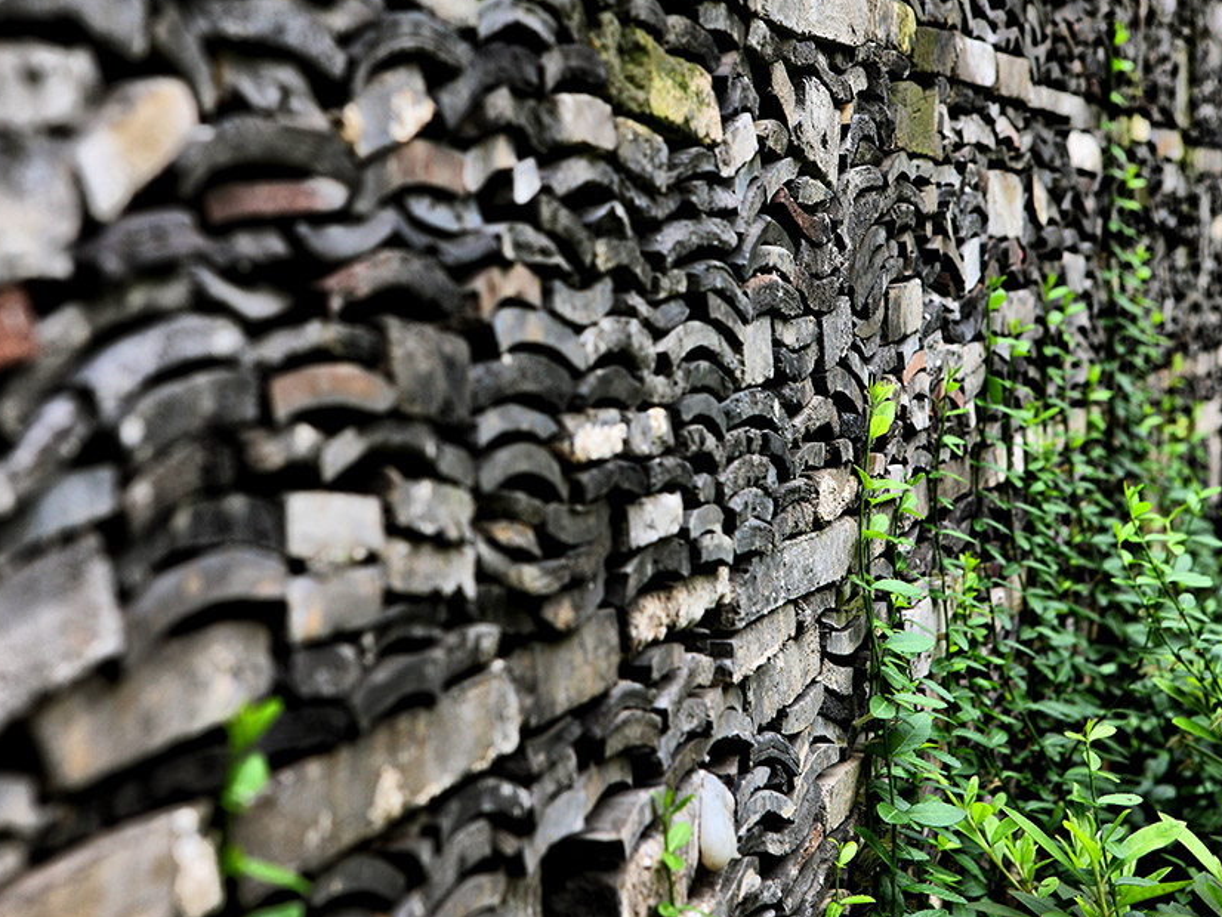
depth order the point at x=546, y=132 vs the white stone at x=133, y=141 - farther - the point at x=546, y=132
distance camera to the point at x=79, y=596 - 1.71 metres
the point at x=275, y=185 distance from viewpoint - 1.91 metres
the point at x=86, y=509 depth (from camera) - 1.72 metres
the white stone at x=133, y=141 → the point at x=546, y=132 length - 0.76 metres
